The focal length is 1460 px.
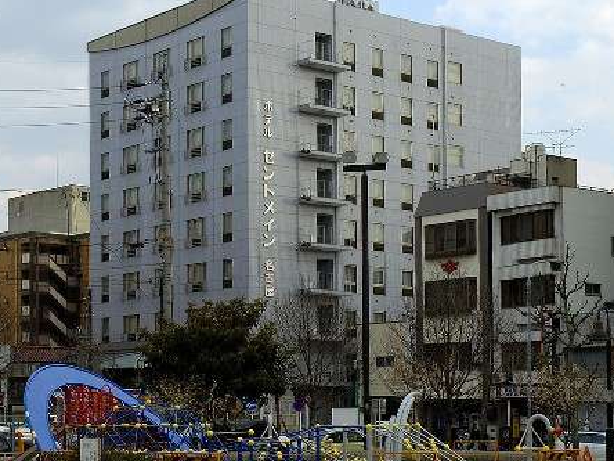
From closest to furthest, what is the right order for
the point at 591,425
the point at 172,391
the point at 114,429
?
the point at 114,429 → the point at 172,391 → the point at 591,425

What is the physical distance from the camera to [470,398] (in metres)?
78.1

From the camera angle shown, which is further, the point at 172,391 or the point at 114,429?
the point at 172,391

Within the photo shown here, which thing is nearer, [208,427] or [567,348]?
[208,427]

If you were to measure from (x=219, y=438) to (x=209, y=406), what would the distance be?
1406cm

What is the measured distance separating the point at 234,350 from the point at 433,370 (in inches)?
384

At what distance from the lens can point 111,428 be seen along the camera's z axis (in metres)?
38.5

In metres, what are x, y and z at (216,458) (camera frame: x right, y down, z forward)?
(-2.41, 6.08, 39.04)

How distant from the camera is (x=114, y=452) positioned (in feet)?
87.5

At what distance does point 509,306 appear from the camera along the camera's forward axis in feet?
257

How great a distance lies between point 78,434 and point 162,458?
34.3 ft

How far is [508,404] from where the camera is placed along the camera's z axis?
78250 millimetres

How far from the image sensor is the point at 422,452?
39.0 meters

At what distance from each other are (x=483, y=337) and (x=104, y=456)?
4946 centimetres

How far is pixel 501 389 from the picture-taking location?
76337mm

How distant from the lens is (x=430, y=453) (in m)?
39.1

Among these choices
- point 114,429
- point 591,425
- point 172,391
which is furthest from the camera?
point 591,425

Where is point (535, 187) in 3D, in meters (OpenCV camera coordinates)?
(12.43, -2.33, 79.66)

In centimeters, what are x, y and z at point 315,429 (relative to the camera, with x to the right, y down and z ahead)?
(26, 579, 4266)

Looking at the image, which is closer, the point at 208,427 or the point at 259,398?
the point at 208,427

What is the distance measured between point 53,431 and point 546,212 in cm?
4236

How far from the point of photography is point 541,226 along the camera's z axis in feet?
255

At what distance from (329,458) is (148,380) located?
26.6 m
